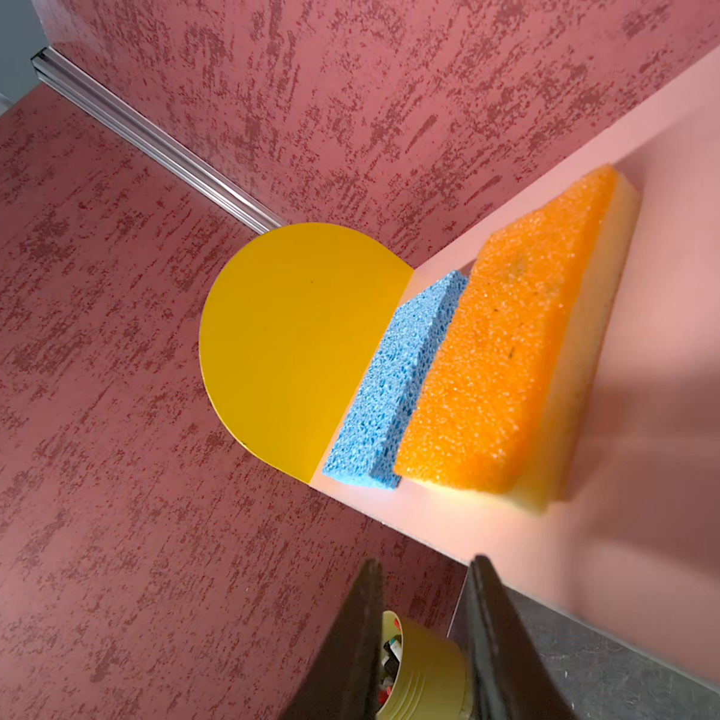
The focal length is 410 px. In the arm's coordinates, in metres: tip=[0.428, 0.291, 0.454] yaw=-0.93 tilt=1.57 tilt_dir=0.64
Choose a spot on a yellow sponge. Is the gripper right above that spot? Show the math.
Yellow sponge: pixel (492, 433)
Spot straight below the gripper: (512, 632)
Offset right in the picture ≈ 0.026 m (as if seen from straight overhead; perspective puts the point's pixel left of the landing spot)
Offset up in the picture ≈ 0.033 m
Picture right, in the arm's axes = (cos(yaw), sin(yaw)) = (cos(-0.93), sin(-0.93)) = (0.598, -0.802)
Picture up, in the arm's axes = (-sin(yaw), cos(yaw)) = (0.802, 0.598)
Move = offset right * picture right + offset up * picture up = 0.026 * (0.598, -0.802) + 0.033 * (0.802, 0.598) = (0.042, -0.001) m
Target = tip + move = (0.428, 0.291) + (0.042, -0.001) = (0.470, 0.290) m
Length of the move = sqrt(0.042^2 + (-0.001)^2) = 0.042 m
Lined up (within 0.02 m)? 0.042 >= 0.02, so no
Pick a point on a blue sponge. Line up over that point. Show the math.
Blue sponge: pixel (360, 463)
Spot straight below the gripper: (512, 632)
Offset right in the picture ≈ -0.056 m
Offset up in the picture ≈ 0.095 m
Picture right, in the arm's axes = (cos(yaw), sin(yaw)) = (cos(-0.93), sin(-0.93)) = (0.598, -0.802)
Picture up, in the arm's axes = (-sin(yaw), cos(yaw)) = (0.802, 0.598)
Move = offset right * picture right + offset up * picture up = -0.056 * (0.598, -0.802) + 0.095 * (0.802, 0.598) = (0.043, 0.102) m
Target = tip + move = (0.428, 0.291) + (0.043, 0.102) = (0.471, 0.393) m
Length of the move = sqrt(0.043^2 + 0.102^2) = 0.111 m
Lined up to begin with (within 0.02 m)? 0.111 >= 0.02, so no
